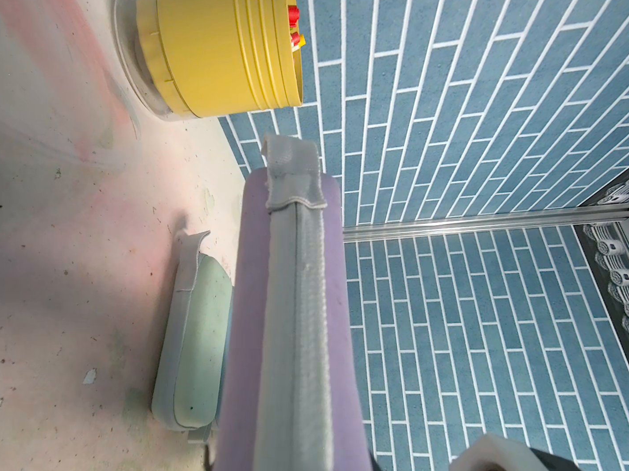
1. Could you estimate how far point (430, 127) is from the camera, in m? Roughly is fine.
0.58 meters
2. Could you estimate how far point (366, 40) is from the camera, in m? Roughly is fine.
0.45 meters
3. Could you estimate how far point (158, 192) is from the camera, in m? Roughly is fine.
0.31 meters
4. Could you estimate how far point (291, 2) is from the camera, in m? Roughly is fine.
0.31 meters
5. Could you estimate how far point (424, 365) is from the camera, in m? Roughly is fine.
0.72 meters
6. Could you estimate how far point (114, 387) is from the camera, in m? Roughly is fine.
0.22 meters
